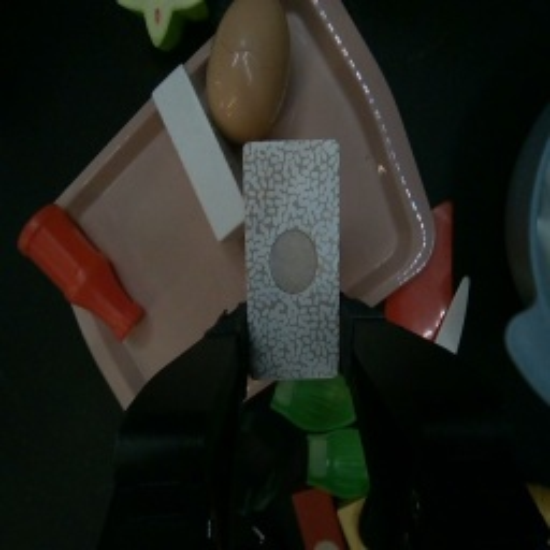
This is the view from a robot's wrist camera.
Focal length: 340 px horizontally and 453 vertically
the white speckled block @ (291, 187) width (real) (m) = 0.033
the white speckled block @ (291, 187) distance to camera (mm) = 120
